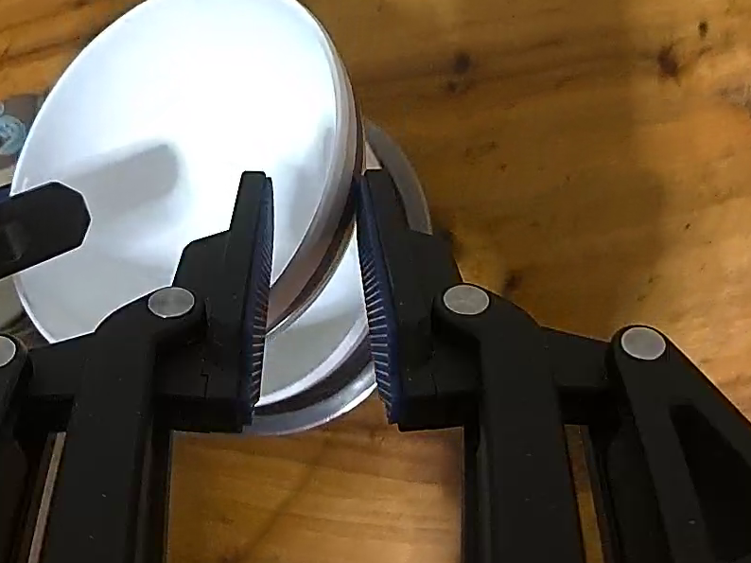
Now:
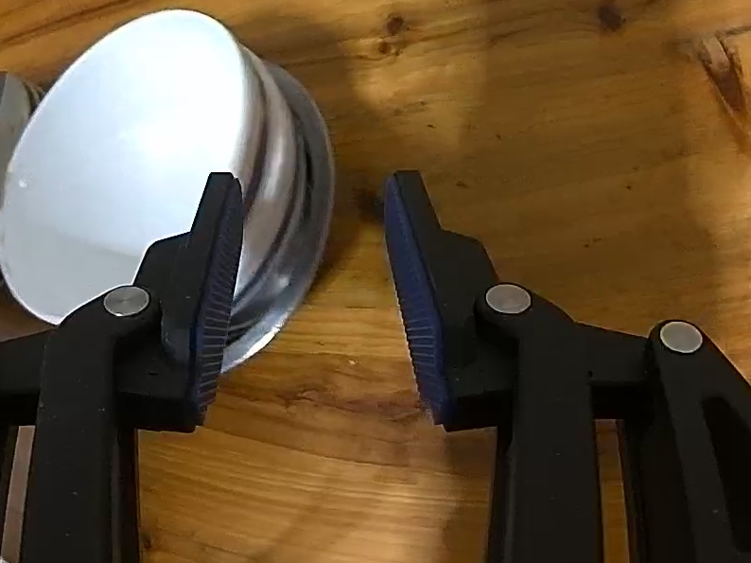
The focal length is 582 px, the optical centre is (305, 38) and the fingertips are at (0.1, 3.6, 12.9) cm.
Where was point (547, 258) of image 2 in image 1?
[608, 291]
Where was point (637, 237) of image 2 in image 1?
[692, 271]
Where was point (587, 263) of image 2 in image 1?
[649, 296]
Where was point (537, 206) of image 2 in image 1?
[603, 245]
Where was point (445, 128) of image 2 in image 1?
[516, 169]
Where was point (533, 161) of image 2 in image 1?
[600, 202]
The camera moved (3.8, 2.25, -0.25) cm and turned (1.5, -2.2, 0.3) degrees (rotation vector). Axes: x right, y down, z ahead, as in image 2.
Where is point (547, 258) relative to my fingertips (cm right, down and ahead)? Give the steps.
In image 1: (608, 291)
Lens distortion: too large to triangulate
Depth by eye ≈ 16.4 cm
Right of the camera ≈ 7.7 cm
Down from the camera ≈ 7.0 cm
Offset = (right, down, depth) − fingertips = (7.7, 7.0, 16.4) − (0.1, 3.6, 12.9) = (7.6, 3.4, 3.5) cm
Between the fingers? no
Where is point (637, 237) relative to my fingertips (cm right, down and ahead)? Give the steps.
In image 1: (692, 271)
Lens distortion: too large to triangulate
Depth by eye ≈ 15.3 cm
Right of the camera ≈ 10.3 cm
Down from the camera ≈ 6.2 cm
Offset = (right, down, depth) − fingertips = (10.3, 6.2, 15.3) − (0.1, 3.6, 12.9) = (10.2, 2.6, 2.4) cm
Between the fingers? no
